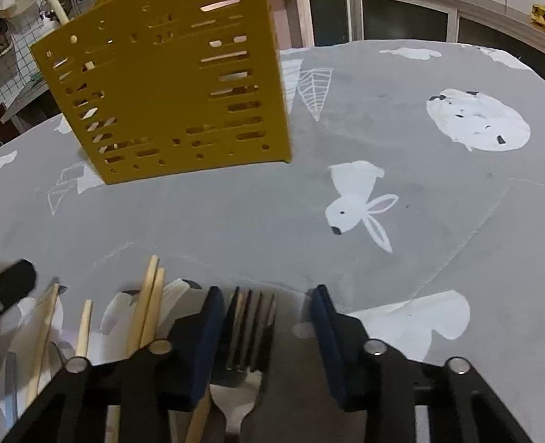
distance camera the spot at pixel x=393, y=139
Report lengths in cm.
18.3 centimeters

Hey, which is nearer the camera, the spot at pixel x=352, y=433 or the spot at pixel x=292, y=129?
the spot at pixel x=352, y=433

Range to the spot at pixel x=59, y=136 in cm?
28.1 centimeters

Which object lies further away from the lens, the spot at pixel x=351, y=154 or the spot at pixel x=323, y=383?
the spot at pixel x=351, y=154

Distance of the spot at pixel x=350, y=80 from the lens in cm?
23.9 centimeters

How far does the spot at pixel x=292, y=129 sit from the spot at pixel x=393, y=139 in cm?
7.4 centimeters

